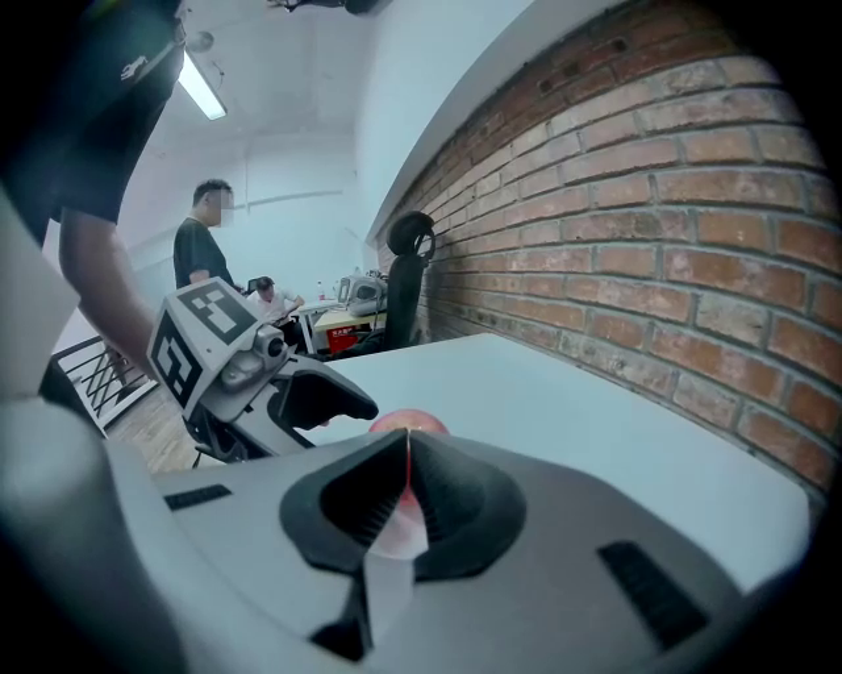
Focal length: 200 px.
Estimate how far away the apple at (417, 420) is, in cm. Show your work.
Real size ≈ 5.8 cm
Edge pixels: (375, 420), (441, 421)
Size in pixels = √((441 − 375)² + (421 − 420)²) = 66 px
Distance = focal length × real size ÷ size in pixels = 200 × 5.8 ÷ 66 = 17.6 cm
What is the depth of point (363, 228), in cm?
195.6
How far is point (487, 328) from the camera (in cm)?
63.1
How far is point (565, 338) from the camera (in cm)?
37.2
